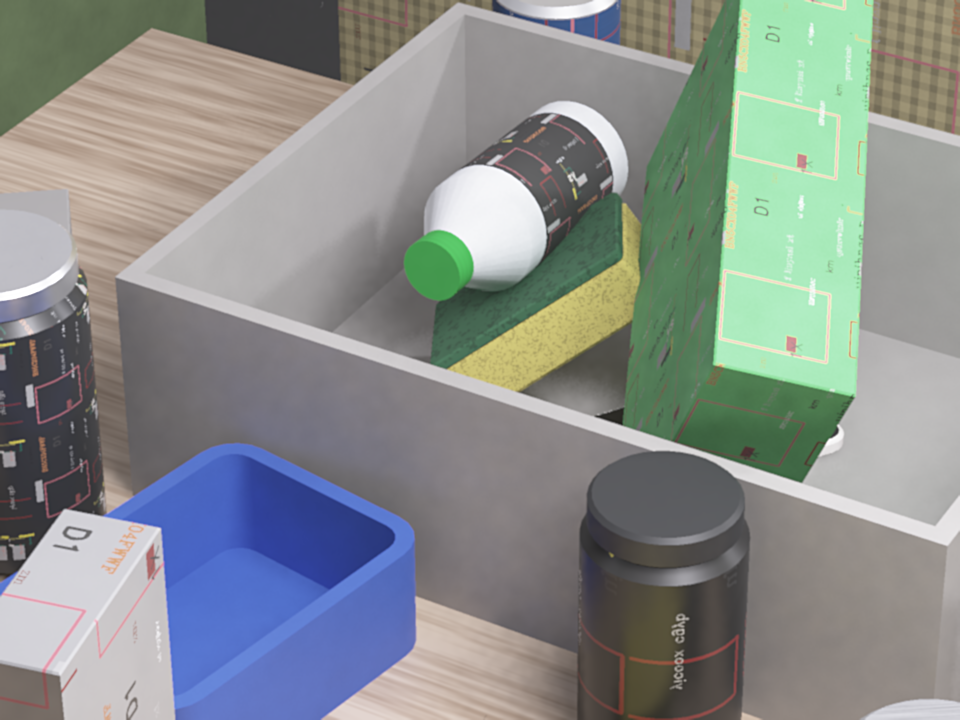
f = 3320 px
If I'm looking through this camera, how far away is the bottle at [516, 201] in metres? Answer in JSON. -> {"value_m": 1.54}
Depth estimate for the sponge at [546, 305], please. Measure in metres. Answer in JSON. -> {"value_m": 1.54}
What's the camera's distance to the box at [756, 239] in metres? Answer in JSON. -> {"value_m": 1.37}
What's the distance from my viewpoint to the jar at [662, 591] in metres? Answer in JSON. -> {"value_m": 1.30}
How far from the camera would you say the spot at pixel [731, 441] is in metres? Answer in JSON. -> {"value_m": 1.38}
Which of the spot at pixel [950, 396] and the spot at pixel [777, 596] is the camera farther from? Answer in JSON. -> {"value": "spot at pixel [950, 396]"}
